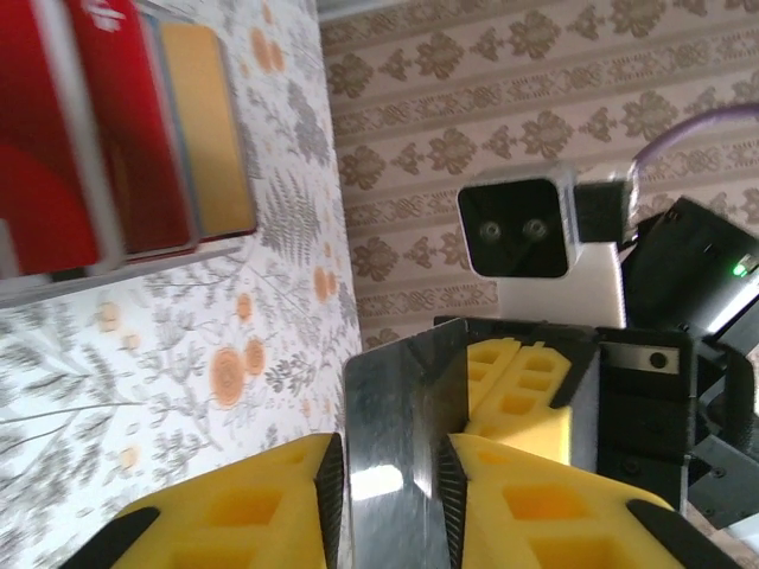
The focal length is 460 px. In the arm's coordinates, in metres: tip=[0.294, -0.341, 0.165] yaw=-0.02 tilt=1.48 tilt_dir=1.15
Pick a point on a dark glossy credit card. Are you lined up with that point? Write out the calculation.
Dark glossy credit card: at (397, 475)
Going straight down, the gripper lands at: (368, 456)
Error right in the picture ≈ 0.014 m
Error up in the picture ≈ 0.000 m
Picture right, in the arm's axes = (cos(yaw), sin(yaw)) = (cos(-0.02), sin(-0.02)) = (1.000, -0.020)
Picture up, in the arm's axes = (-sin(yaw), cos(yaw)) = (0.020, 1.000)
Move = error right × picture right + error up × picture up = 0.014 × (1.000, -0.020) + 0.000 × (0.020, 1.000) = (0.014, 0.000) m
Goal = tip + move = (0.294, -0.341) + (0.014, 0.000) = (0.308, -0.341) m
Length of the move = √(0.014² + 0.000²) = 0.014 m
Lined up (within 0.02 m)? 0.014 < 0.02, so yes
